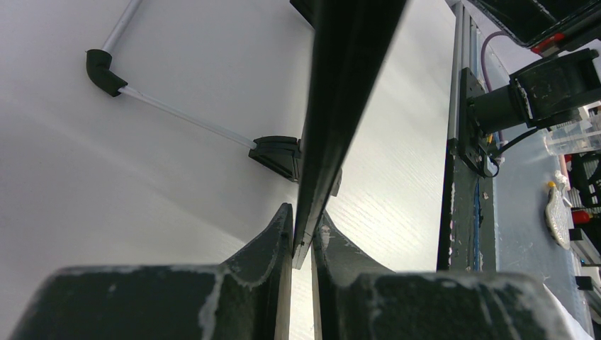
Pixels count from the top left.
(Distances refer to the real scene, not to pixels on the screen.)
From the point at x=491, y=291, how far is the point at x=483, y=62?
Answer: 68.5 cm
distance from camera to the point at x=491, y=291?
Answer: 3.3 cm
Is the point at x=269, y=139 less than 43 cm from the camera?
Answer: Yes
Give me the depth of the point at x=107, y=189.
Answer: 15.3 cm
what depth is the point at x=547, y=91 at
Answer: 38.8 cm
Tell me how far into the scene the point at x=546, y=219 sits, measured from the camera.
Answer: 60.6 cm
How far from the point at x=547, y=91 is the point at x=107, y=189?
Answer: 48.5 cm
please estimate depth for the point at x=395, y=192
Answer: 31.2 cm
